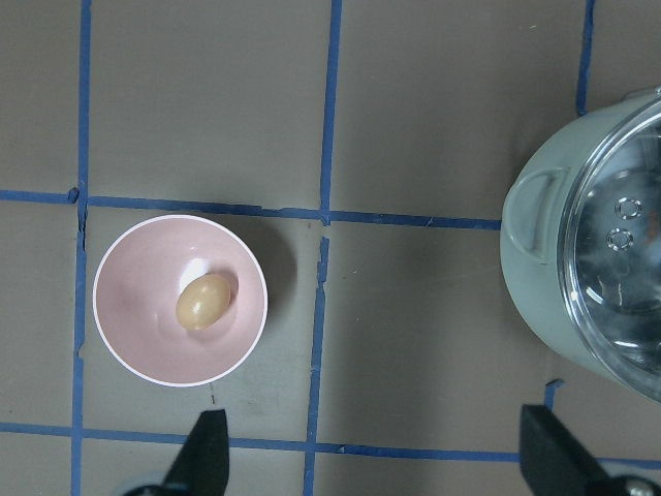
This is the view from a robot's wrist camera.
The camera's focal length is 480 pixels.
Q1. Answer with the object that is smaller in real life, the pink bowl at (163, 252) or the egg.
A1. the egg

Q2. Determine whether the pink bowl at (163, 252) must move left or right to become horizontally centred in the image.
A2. right

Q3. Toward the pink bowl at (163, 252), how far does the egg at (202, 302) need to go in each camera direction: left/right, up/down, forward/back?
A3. left: 0.043m, up: 0.045m, forward: 0.020m

